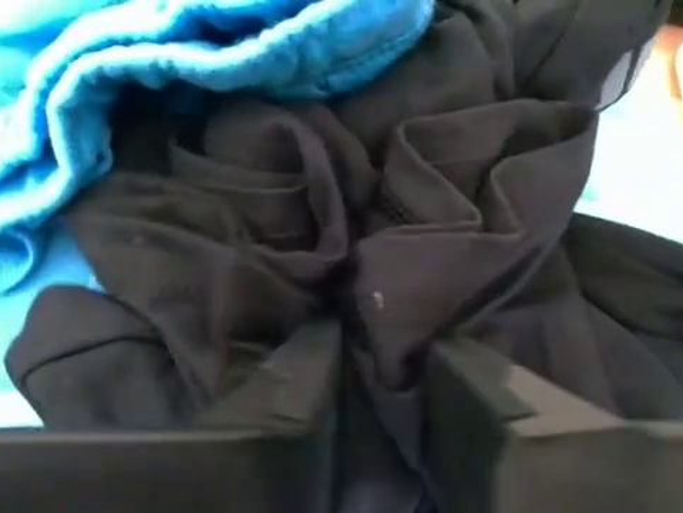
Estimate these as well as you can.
lens-to-surface at x=148, y=299 distance: 0.099 m
Distance (the surface at x=498, y=221, the black garment at pixel x=299, y=214): 0.042 m
the teal cloth at pixel x=87, y=86 camera depth: 0.097 m
the surface at x=386, y=451 distance to camera: 0.094 m
the black garment at pixel x=299, y=214 distance from viewpoint: 0.101 m
